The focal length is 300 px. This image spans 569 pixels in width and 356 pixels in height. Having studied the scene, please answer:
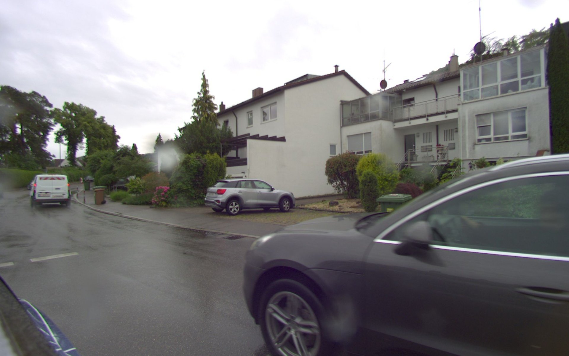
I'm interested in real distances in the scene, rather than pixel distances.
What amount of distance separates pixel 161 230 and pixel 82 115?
82.8 m

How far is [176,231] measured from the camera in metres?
15.3

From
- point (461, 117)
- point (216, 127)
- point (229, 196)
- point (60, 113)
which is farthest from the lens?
point (60, 113)

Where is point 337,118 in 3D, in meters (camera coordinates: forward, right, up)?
(23.76, 4.58, 4.58)

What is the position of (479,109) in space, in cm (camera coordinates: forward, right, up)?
(1640, 1106, 362)

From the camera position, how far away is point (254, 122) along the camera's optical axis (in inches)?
922

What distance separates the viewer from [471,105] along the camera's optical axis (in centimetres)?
1666

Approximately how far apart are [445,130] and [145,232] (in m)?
20.9

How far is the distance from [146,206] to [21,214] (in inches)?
211

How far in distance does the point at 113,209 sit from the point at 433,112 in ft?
70.5

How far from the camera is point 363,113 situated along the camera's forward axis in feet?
73.8

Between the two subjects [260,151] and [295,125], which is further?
[295,125]

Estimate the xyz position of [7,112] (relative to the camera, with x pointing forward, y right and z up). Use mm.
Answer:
(59301, -54721, 12505)

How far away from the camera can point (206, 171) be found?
52.6 feet

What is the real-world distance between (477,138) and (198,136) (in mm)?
17610

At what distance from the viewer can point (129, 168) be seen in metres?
26.7

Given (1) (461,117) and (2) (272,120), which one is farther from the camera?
(2) (272,120)

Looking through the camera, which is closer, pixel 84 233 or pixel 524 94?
pixel 84 233

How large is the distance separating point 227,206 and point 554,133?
15.9 metres

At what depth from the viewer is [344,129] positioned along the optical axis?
78.0 ft

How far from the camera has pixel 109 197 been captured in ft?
67.2

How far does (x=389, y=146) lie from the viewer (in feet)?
71.5

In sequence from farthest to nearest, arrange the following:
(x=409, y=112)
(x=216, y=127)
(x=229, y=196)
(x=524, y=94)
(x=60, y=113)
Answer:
(x=60, y=113), (x=216, y=127), (x=409, y=112), (x=524, y=94), (x=229, y=196)
